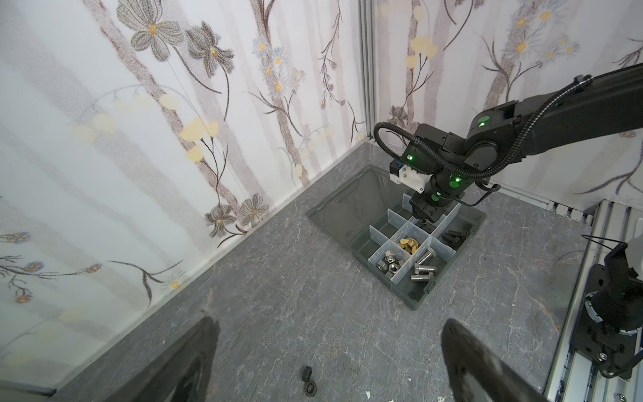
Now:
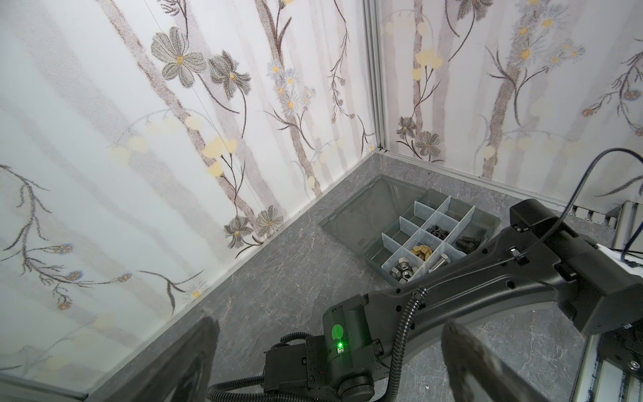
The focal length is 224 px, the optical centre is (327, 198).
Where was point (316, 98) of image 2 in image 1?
[305, 81]
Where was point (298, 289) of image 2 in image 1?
[282, 281]
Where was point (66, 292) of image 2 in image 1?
[25, 284]
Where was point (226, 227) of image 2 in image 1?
[207, 215]
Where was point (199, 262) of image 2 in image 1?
[178, 252]
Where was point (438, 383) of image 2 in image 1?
[420, 375]
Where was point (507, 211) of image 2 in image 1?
[492, 206]
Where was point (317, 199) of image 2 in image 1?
[305, 188]
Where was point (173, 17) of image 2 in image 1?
out of view
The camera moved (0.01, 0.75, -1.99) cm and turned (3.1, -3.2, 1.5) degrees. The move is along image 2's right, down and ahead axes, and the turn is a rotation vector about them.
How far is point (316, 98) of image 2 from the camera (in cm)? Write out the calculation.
In image 1: (305, 81)
Lens distortion: small, but non-square pixels can throw off triangulation
Depth by eye ≈ 71.8 cm
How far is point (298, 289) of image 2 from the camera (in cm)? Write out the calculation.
In image 1: (282, 281)
Lens distortion: small
Corrected for the turn = (282, 281) rotated by (-3.1, 3.2, -1.5) degrees = (296, 295)
Shift in y = 295 - 289 = 6 px, too small to triangulate
Depth by eye ≈ 57.9 cm
